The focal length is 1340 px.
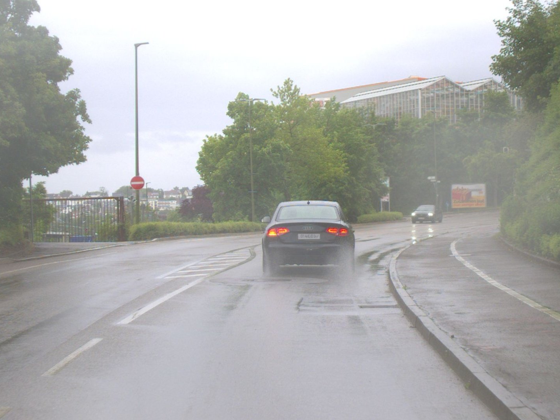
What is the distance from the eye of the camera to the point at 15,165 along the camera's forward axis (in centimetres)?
3683

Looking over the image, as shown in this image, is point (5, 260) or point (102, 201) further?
point (102, 201)

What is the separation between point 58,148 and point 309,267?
12.8m

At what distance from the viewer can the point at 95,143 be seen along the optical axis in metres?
37.7

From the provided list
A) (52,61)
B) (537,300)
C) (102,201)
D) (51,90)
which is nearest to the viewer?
(537,300)

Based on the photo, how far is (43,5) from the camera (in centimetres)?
3767

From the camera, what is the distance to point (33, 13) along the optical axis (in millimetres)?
37549

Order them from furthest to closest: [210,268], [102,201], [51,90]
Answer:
[102,201] > [51,90] > [210,268]

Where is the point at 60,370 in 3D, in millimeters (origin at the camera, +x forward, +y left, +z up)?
(11062, 1810, -1317)

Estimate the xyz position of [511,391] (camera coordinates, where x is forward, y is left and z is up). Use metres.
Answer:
(9.37, -1.61, -1.25)

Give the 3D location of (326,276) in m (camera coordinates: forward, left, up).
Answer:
(24.35, -0.84, -1.19)

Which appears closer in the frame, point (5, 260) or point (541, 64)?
point (5, 260)

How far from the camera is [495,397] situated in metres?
9.26

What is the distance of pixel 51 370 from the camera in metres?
11.2

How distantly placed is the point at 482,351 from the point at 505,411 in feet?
9.37

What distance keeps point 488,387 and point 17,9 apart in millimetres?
30154

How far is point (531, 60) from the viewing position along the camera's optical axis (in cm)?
6034

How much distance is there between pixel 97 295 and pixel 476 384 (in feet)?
33.6

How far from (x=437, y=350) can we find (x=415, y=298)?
4.87 m

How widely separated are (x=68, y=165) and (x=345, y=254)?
13.1 metres

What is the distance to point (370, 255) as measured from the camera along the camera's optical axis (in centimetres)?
2504

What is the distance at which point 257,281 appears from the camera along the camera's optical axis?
22.6 meters

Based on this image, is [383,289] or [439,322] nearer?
[439,322]
